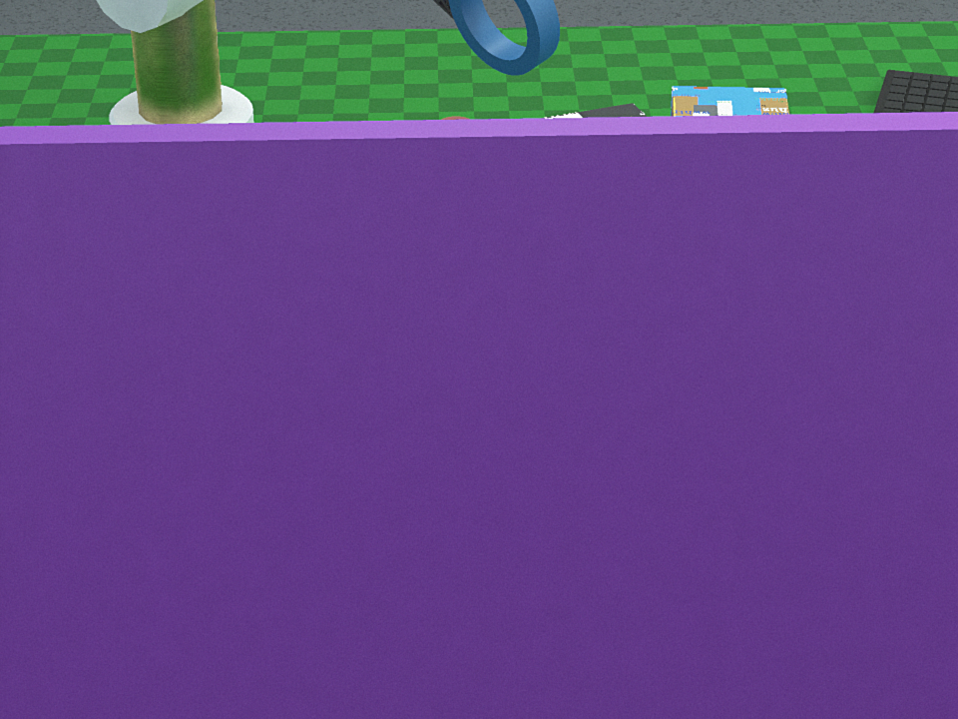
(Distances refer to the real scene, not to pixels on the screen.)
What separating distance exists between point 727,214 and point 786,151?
0.04m

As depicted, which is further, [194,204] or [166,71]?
[166,71]

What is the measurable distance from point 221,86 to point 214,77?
1.31 inches

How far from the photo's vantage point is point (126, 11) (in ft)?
6.30

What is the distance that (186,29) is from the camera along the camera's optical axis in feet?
6.36

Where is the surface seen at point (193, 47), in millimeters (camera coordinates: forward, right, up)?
(1951, -265, 289)

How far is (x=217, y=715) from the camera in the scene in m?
1.20

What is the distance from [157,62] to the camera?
6.411 ft

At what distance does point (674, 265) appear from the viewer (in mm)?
1052

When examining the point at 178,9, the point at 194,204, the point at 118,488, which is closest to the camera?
the point at 194,204

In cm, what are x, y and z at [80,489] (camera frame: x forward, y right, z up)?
(111.4, -21.1, -6.9)

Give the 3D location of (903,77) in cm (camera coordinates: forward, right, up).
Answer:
(211.7, 42.7, 28.3)

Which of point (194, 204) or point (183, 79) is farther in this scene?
point (183, 79)

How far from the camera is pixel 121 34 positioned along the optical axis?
2269mm

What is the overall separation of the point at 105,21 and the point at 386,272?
10.389 feet

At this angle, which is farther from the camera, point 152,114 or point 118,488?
point 152,114

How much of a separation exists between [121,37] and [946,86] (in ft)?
2.85

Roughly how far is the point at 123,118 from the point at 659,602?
3.328 feet

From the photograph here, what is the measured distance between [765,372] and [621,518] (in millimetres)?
116

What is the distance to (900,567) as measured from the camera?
1153mm

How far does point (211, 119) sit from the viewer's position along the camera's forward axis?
6.557 ft

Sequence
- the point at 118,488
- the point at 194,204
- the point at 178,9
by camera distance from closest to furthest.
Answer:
the point at 194,204
the point at 118,488
the point at 178,9

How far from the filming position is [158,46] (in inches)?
76.60
